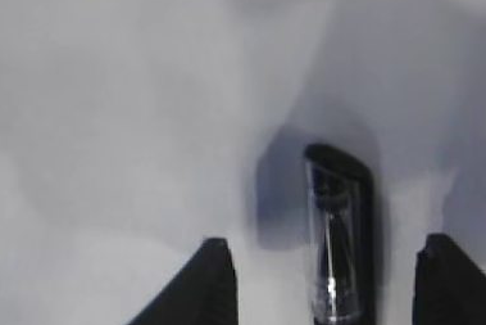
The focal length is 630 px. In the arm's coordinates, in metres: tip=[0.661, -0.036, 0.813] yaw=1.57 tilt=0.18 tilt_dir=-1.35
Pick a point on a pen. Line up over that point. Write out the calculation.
Pen: pixel (341, 287)
Going straight down, the gripper lands at: (323, 246)
Error right in the picture ≈ 0.004 m
Error up in the picture ≈ -0.008 m
Picture right, in the arm's axes = (cos(yaw), sin(yaw)) = (cos(1.57), sin(1.57)) = (0.001, 1.000)
Picture up, in the arm's axes = (-sin(yaw), cos(yaw)) = (-1.000, 0.001)
Move = error right × picture right + error up × picture up = 0.004 × (0.001, 1.000) + (-0.008) × (-1.000, 0.001) = (0.008, 0.004) m
Target = tip + move = (0.661, -0.036) + (0.008, 0.004) = (0.669, -0.032) m
Length of the move = √(0.008² + 0.004²) = 0.009 m
Lined up already (within 0.02 m)? 0.009 < 0.02, so yes
